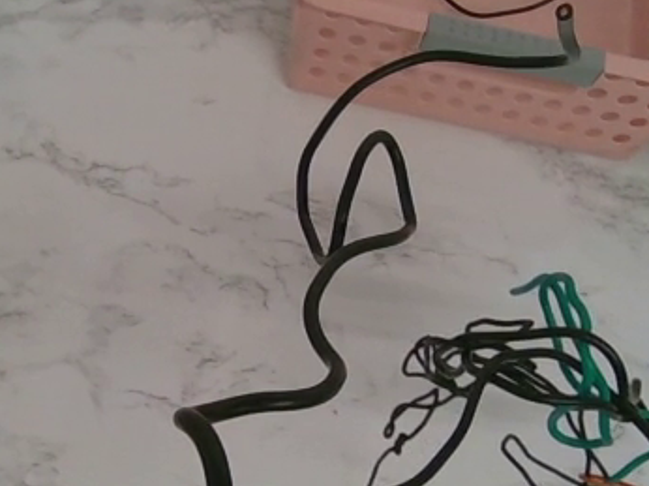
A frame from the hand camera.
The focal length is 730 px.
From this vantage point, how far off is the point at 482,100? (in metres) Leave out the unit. 0.392
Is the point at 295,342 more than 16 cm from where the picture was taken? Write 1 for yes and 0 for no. 1
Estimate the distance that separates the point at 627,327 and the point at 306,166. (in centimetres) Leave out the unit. 18.2
